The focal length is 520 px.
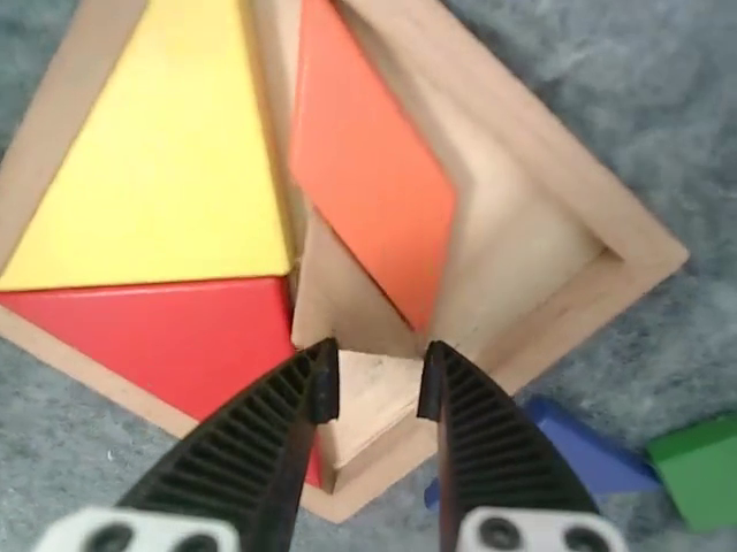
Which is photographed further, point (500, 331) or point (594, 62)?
point (500, 331)

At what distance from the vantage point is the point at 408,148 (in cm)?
11.4

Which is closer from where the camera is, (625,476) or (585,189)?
(585,189)

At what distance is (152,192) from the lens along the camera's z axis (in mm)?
122

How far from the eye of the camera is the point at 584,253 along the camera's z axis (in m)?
0.127

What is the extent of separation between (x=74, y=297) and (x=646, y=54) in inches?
5.63

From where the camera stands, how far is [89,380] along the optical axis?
0.147 m

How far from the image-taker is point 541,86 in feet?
0.362

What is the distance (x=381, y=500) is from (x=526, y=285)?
0.294ft

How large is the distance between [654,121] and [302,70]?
7.5cm

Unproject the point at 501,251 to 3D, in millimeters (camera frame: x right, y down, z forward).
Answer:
(34, -5, 129)

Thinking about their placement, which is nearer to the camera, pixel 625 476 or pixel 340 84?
pixel 340 84

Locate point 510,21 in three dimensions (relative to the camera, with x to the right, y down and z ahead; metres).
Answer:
(0.029, -0.050, 0.105)

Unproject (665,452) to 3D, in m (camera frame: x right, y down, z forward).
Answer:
(0.087, 0.053, 0.152)

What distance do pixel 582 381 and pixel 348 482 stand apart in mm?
76

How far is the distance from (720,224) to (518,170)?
0.050 meters

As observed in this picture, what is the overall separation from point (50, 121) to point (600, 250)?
0.424ft

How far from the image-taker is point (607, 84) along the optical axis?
10.9 centimetres

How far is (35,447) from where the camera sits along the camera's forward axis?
0.167m

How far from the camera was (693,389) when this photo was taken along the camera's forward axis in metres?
0.146

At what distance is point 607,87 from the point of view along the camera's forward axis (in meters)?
0.110
